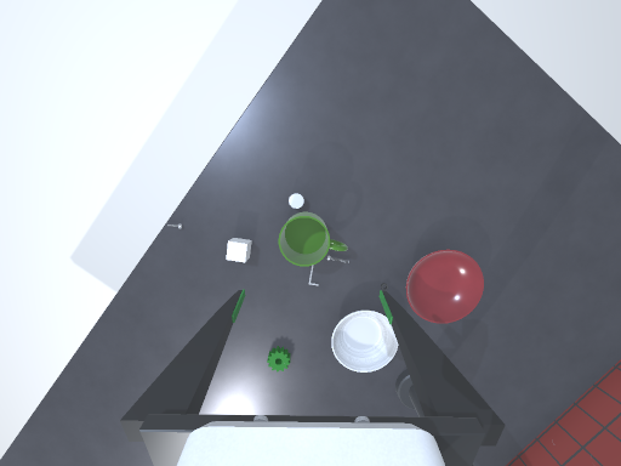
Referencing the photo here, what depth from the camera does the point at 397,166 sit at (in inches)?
19.41

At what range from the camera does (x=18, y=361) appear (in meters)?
1.508

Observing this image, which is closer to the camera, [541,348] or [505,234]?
[505,234]

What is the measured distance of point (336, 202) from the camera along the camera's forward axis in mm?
504

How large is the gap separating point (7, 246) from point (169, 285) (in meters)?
1.601

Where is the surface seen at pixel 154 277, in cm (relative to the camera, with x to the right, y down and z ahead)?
(-32.0, 9.1, 53.1)

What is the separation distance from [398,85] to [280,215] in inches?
12.68

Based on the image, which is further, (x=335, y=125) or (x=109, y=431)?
(x=109, y=431)

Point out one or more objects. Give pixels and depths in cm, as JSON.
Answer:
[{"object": "cap", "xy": [296, 200], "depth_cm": 48.1}, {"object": "bowl", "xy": [364, 341], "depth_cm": 54.7}, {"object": "mug", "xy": [306, 239], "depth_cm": 51.2}, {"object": "cube", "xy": [238, 250], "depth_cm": 48.4}, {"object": "gear", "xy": [281, 359], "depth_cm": 53.9}]

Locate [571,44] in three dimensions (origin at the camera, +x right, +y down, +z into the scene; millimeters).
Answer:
(1239, -894, 1226)

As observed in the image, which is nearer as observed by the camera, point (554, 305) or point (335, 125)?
point (335, 125)

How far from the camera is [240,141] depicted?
1.598 feet

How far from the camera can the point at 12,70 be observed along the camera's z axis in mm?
1258

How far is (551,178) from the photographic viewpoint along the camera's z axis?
1.624 ft

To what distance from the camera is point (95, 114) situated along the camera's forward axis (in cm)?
128.8

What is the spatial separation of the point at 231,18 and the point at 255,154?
3.793 feet

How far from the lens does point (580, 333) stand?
545mm

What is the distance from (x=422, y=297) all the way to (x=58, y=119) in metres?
1.813
